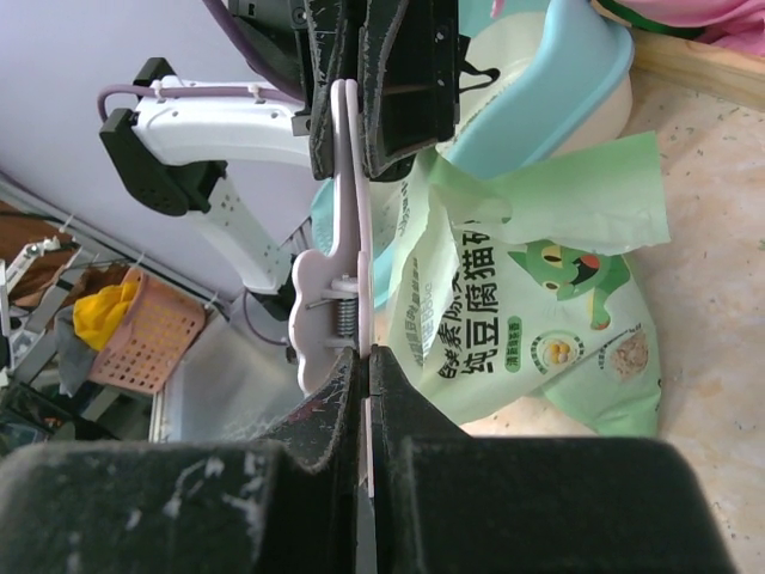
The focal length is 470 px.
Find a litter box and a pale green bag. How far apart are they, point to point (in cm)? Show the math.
Litter box: at (558, 101), depth: about 48.2 cm
Pale green bag: at (516, 301), depth: about 37.7 cm
Gap in the image plane: about 21.9 cm
Depth gap = 48.2 - 37.7 = 10.5 cm
Distance = sqrt(gap in the image plane^2 + depth gap^2) = sqrt(21.9^2 + 10.5^2) = 24.3 cm
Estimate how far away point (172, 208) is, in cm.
48.1
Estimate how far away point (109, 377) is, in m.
1.03
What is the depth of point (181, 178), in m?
0.46
